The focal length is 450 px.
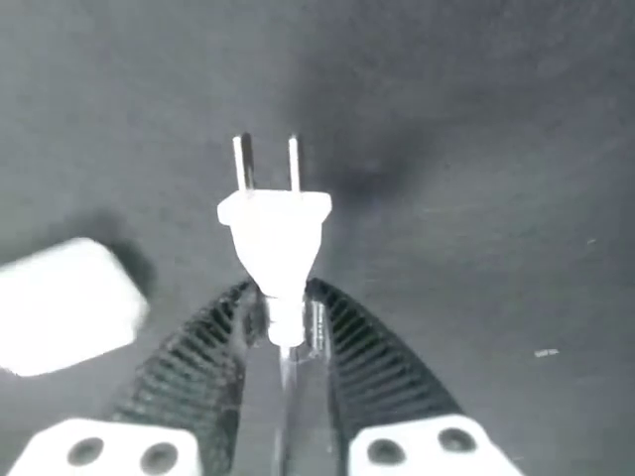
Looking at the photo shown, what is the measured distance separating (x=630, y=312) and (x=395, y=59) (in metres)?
0.120

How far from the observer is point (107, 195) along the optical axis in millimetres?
141

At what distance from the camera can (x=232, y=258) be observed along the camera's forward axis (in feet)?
0.496

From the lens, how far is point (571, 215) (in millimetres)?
138

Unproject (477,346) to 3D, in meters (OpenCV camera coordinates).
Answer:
(0.061, 0.042, 0.166)

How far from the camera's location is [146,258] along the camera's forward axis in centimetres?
15.3

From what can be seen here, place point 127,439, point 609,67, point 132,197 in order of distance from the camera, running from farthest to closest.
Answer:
point 132,197
point 609,67
point 127,439

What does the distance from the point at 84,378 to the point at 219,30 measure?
5.77 inches

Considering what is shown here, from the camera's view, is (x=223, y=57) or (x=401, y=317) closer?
(x=223, y=57)

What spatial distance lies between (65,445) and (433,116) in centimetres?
11.2

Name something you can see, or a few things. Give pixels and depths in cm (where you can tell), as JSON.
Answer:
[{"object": "white two-prong plug", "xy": [275, 219]}, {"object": "white socket block", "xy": [64, 304], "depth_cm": 14.2}]

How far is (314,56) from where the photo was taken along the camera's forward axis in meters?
0.118

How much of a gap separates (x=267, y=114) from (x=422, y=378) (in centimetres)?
8.0

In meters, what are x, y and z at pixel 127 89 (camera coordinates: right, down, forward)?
(-0.051, -0.039, 0.125)

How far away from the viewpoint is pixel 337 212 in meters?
0.141

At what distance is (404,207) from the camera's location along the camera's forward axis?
0.139 meters

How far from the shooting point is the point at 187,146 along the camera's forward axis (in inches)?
5.20

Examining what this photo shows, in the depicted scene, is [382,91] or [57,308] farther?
[57,308]
